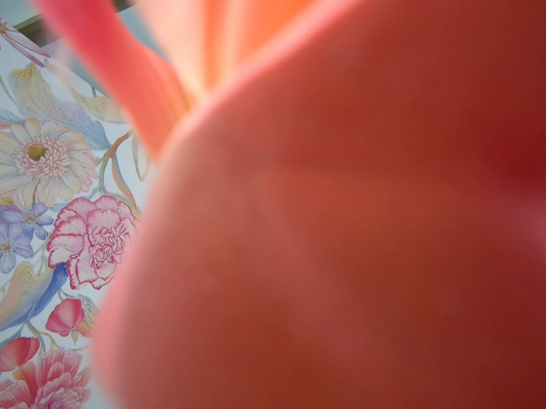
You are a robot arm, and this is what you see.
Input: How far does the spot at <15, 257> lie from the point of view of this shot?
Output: It's roughly 0.279 meters from the lens.
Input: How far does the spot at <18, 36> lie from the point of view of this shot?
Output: It's roughly 0.317 meters from the lens.
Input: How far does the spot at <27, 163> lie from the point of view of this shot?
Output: It's roughly 0.305 meters from the lens.
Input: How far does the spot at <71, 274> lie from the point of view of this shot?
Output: It's roughly 0.333 meters from the lens.
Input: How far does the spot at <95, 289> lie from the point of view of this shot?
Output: It's roughly 0.363 meters from the lens.
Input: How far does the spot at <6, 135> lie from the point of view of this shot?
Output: It's roughly 0.289 meters from the lens.
